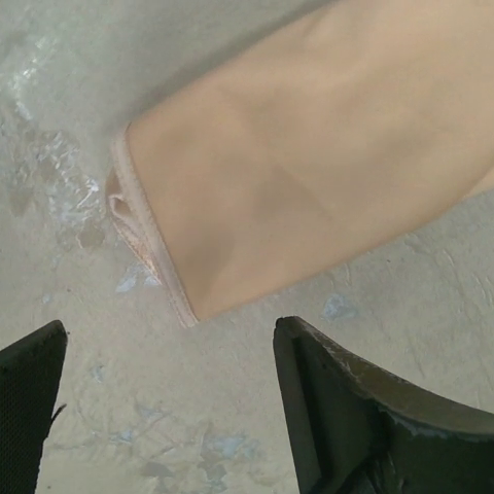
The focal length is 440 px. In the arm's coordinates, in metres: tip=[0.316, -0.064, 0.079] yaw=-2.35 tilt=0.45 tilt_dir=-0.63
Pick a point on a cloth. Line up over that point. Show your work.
Cloth: at (358, 124)
Where the gripper would land: (188, 270)
Error right in the picture ≈ 0.061 m
Error up in the picture ≈ 0.062 m
Picture right, in the arm's axes = (cos(yaw), sin(yaw)) = (cos(-2.35), sin(-2.35)) = (-0.703, -0.711)
Picture up, in the arm's axes = (-sin(yaw), cos(yaw)) = (0.711, -0.703)
Move = error right × picture right + error up × picture up = 0.061 × (-0.703, -0.711) + 0.062 × (0.711, -0.703) = (0.001, -0.087) m
Goal = tip + move = (0.316, -0.064) + (0.001, -0.087) = (0.317, -0.151) m
Distance to move = √(0.001² + (-0.087)²) = 0.087 m
Lined up to begin with (within 0.02 m)? 0.087 ≥ 0.02, so no
